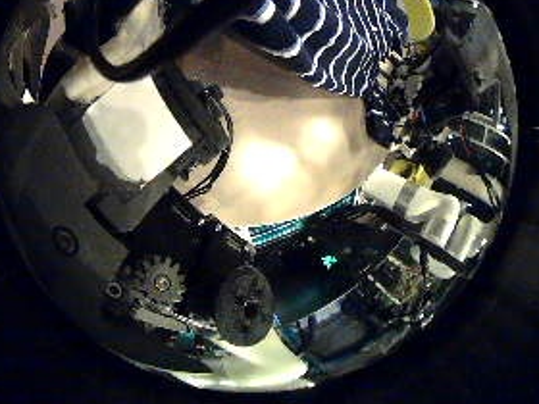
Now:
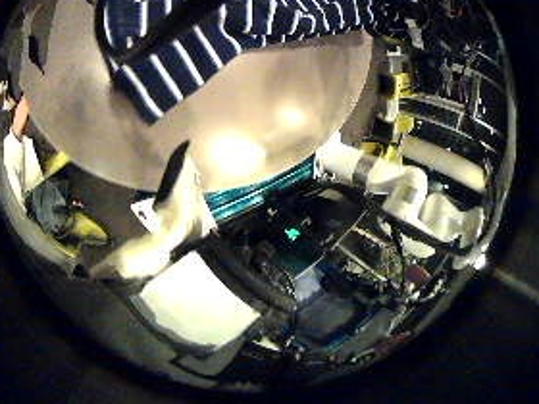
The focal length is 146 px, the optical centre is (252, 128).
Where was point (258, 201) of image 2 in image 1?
[299, 227]
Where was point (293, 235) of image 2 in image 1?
[329, 262]
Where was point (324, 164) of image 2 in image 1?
[366, 192]
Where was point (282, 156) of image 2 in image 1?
[334, 189]
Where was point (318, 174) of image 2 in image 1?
[359, 200]
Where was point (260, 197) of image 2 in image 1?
[302, 224]
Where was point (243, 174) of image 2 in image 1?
[296, 208]
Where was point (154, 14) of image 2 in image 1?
moved
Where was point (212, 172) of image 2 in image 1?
[267, 207]
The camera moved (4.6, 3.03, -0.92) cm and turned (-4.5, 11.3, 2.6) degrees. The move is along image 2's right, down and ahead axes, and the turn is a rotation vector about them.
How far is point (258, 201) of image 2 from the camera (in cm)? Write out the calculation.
In image 1: (299, 227)
Lens distortion: too large to triangulate
Depth ≈ 35.6 cm
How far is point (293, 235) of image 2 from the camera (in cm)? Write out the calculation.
In image 1: (329, 262)
Lens distortion: too large to triangulate
Depth ≈ 31.1 cm
